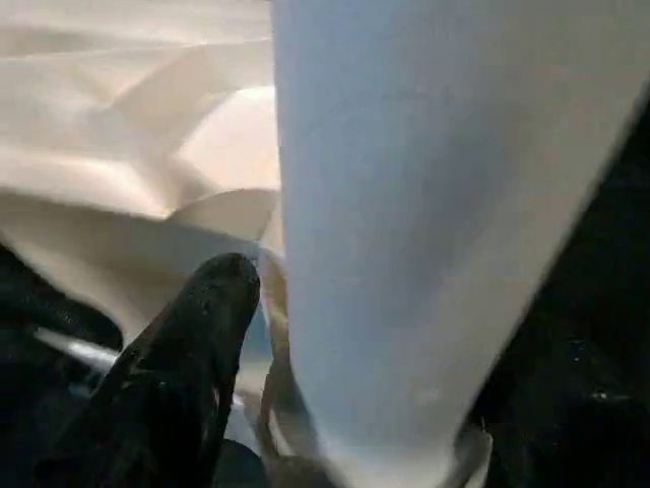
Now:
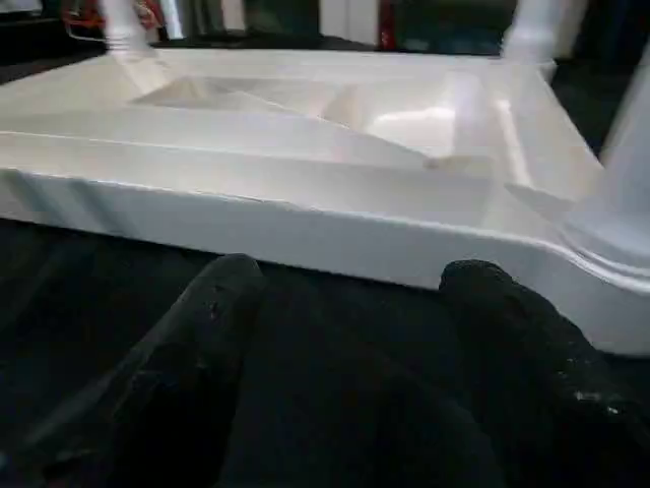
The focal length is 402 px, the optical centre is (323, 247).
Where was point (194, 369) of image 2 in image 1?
on the gripper
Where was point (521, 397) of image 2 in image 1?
on the gripper
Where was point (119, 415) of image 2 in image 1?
on the gripper
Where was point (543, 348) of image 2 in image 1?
on the gripper
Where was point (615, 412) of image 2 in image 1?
on the gripper
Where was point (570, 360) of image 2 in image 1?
on the gripper
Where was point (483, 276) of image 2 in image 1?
on the gripper
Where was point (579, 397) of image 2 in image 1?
on the gripper
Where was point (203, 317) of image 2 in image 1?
on the gripper
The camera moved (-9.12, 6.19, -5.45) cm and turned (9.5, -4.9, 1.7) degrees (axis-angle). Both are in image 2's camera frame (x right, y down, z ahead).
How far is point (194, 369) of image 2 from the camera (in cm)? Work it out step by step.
Same point in image 1: it moves with the camera, so can't triangulate
Estimated depth ≈ 6.9 cm
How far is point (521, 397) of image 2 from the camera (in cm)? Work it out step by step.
Same point in image 1: it moves with the camera, so can't triangulate
Estimated depth ≈ 6.6 cm
